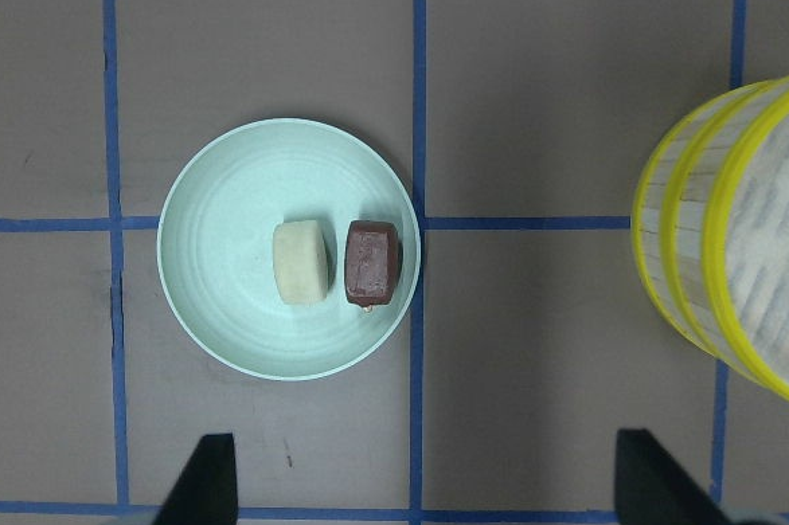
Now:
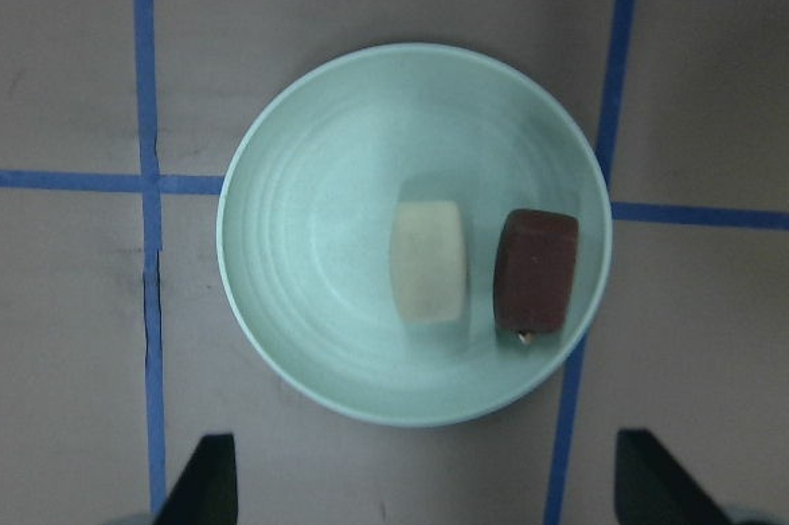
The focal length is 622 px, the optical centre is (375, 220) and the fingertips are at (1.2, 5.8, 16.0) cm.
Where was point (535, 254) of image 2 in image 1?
[366, 250]
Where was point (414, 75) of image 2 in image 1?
[285, 139]
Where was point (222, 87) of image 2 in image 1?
[162, 156]
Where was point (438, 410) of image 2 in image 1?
[320, 368]
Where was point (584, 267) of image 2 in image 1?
[407, 260]
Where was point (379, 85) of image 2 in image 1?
[264, 146]
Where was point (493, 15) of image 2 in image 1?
[337, 96]
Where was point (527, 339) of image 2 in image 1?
[370, 310]
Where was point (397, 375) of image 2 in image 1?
[289, 348]
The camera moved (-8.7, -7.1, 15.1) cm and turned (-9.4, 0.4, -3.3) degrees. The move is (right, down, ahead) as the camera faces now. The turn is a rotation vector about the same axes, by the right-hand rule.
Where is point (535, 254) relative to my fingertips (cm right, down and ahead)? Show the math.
Same point in image 1: (366, 250)
Lens distortion: small
With the camera's turn undone = (366, 250) rotated by (9.4, -0.4, 3.3) degrees = (363, 147)
Shift in x = 363 − 535 = -172 px
Pixels from centre = 363 − 375 = -12 px
Depth = (focal length × move right − pixels from centre × move ahead) ÷ shift = (622 × (-8.7) − (-12) × 15.1) ÷ (-172) = (-5411.4 − (-181.2)) ÷ (-172) = -5230.2 ÷ (-172) = 30.4 cm
Right of the camera = (x − centre x) × depth ÷ focal length = (535 − 375) × 30.4 ÷ 622 = 7.8 cm
Down from the camera = (y − centre y) × depth ÷ focal length = (254 − 220) × 30.4 ÷ 622 = 1.7 cm
From the fingertips = (right, down, depth) − fingertips = (7.8, 1.7, 30.4) − (1.2, 5.8, 16.0) = (6.6, -4.1, 14.4) cm
Between the fingers? no
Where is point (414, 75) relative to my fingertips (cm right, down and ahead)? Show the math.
Same point in image 1: (285, 139)
Lens distortion: small
With the camera's turn undone = (285, 139) rotated by (9.4, -0.4, 3.3) degrees = (285, 26)
Shift in x = 285 − 414 = -129 px
Pixels from centre = 285 − 375 = -90 px
Depth = (focal length × move right − pixels from centre × move ahead) ÷ shift = (622 × (-8.7) − (-90) × 15.1) ÷ (-129) = (-5411.4 − (-1359)) ÷ (-129) = -4052.4 ÷ (-129) = 31.4 cm
Right of the camera = (x − centre x) × depth ÷ focal length = (414 − 375) × 31.4 ÷ 622 = 2.0 cm
Down from the camera = (y − centre y) × depth ÷ focal length = (75 − 220) × 31.4 ÷ 622 = -7.3 cm
From the fingertips = (right, down, depth) − fingertips = (2.0, -7.3, 31.4) − (1.2, 5.8, 16.0) = (0.8, -13.1, 15.4) cm
Between the fingers? no
